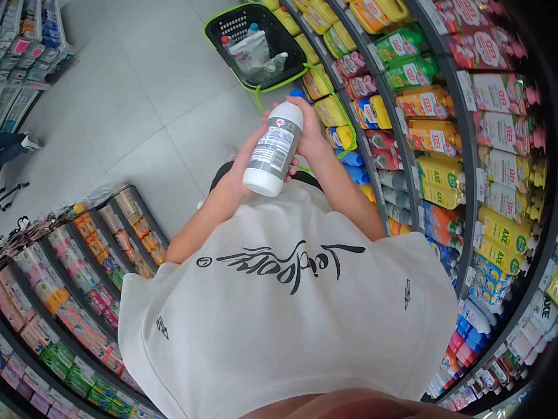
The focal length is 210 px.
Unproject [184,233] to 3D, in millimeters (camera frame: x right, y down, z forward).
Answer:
(-192, 49, 405)

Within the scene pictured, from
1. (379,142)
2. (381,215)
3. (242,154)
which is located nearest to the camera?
(242,154)

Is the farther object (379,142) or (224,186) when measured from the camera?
(379,142)

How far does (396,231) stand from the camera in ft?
3.615

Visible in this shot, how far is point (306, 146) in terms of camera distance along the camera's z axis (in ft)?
1.354

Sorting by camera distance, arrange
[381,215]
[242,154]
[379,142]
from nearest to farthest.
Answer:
[242,154]
[379,142]
[381,215]

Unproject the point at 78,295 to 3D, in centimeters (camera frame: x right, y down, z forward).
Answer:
(-85.7, 38.0, 56.0)

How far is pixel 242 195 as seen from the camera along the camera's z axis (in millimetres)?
417

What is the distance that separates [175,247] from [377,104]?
0.855 meters

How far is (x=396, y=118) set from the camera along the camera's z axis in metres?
0.655

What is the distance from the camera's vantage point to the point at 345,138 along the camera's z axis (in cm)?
116.0

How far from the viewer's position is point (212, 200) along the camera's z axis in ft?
1.332

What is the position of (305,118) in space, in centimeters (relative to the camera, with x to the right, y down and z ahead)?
(5.5, -18.0, 39.6)

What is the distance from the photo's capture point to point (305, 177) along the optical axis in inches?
24.54

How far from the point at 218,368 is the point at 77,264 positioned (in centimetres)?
98.8

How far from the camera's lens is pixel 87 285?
0.635 m

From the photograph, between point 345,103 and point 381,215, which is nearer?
point 345,103

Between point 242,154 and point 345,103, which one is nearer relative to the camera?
point 242,154

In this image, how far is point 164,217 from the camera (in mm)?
1409

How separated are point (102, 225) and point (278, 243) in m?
1.139

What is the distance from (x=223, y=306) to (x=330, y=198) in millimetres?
318

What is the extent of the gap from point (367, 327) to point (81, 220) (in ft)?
3.981

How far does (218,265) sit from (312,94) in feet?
4.153
